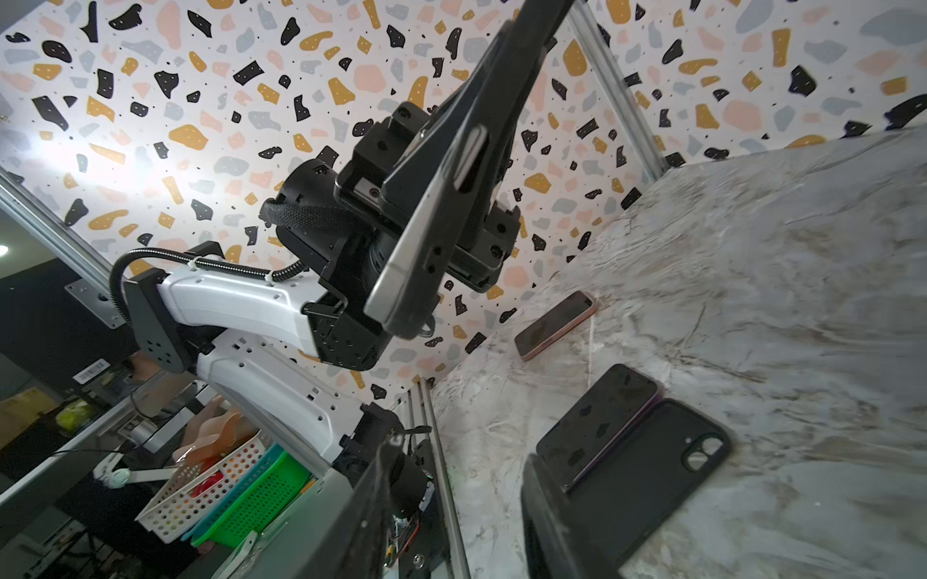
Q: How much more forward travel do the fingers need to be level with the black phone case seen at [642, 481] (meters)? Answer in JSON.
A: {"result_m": 0.123}
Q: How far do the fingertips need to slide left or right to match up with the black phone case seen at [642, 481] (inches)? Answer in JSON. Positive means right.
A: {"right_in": 6.7}
